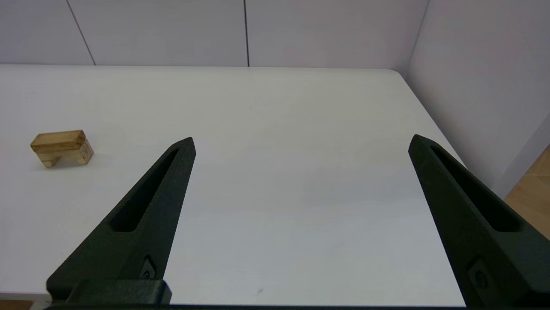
Question: What distance is the arched block located at (64, 156) from the camera at?
1: 0.470 metres 2: 0.297 metres 3: 0.188 metres
Answer: 1

Question: Please estimate how far the spot at pixel (235, 127) lies from the arched block located at (64, 156).
1: 0.175 metres 2: 0.310 metres
Answer: 2

Question: Find the distance between the spot at pixel (483, 54) and the spot at pixel (386, 181).
1: 0.087 metres 2: 0.283 metres 3: 0.157 metres
Answer: 2

